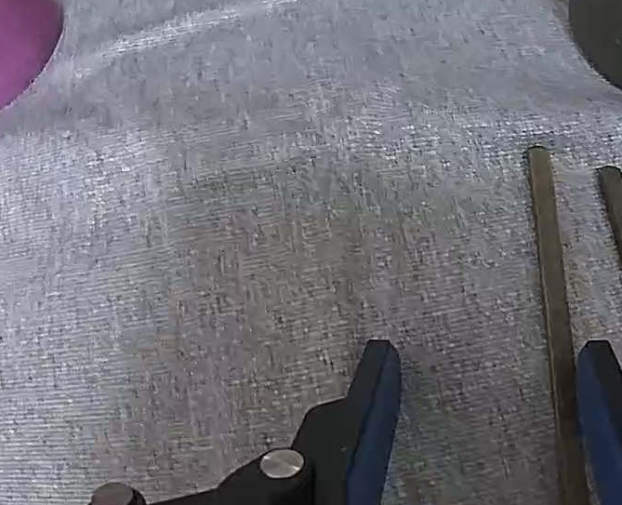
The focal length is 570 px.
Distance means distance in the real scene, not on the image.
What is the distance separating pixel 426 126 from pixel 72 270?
0.379ft

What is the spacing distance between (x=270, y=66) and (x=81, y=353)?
0.107m

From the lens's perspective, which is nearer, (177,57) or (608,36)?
(608,36)

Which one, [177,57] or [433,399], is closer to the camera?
[433,399]

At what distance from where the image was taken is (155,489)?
13.6cm

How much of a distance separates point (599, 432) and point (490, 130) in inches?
3.95

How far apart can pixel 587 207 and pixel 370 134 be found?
6.7cm

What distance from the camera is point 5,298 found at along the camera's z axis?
0.163 m

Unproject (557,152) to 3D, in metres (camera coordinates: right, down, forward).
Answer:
(0.072, -0.030, 0.156)

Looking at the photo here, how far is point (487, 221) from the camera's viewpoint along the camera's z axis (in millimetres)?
150

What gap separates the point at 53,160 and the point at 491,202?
0.470 feet

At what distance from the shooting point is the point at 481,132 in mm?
162

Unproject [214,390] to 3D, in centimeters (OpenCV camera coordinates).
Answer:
(-2.6, 3.5, 14.4)

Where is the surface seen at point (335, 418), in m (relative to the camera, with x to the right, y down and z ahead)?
(0.003, 0.029, 0.097)

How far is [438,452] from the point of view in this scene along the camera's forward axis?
0.129 metres

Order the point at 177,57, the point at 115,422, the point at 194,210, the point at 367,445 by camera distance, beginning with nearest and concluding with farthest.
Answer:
1. the point at 367,445
2. the point at 115,422
3. the point at 194,210
4. the point at 177,57

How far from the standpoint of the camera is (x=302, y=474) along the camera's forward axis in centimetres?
8.2

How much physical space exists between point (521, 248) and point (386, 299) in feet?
0.128

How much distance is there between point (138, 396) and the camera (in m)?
0.146

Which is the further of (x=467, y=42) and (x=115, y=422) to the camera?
(x=467, y=42)

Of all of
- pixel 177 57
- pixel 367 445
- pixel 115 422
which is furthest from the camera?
pixel 177 57

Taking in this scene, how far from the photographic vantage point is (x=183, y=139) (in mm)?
175

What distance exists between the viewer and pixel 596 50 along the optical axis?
16.2 cm
